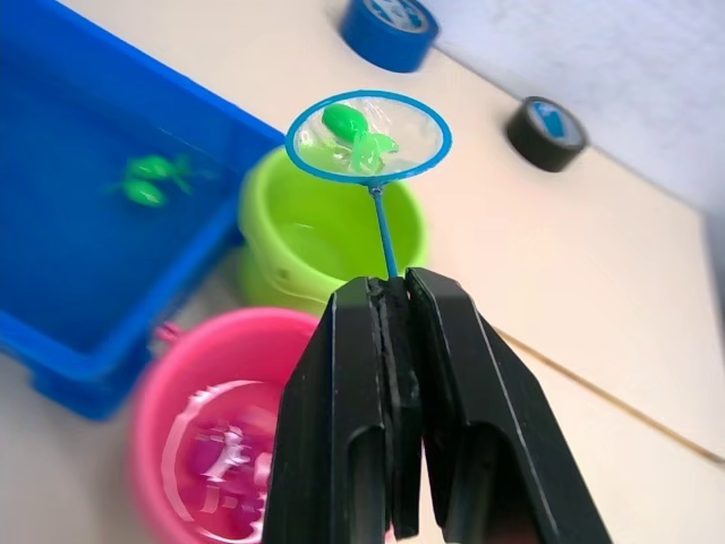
### From where this photo was taken, how far away is the spot at 403,73? A rough figure will do.
0.56 m

### Tell me whether the spot at 426,356 is closer to the camera than the spot at 286,283. (Y/N)
Y

### please estimate depth for the spot at 501,379
A rough figure will do.
0.06 m

### Would the spot at 536,118 be more than 0.9 m from the camera in this shot? (Y/N)
N

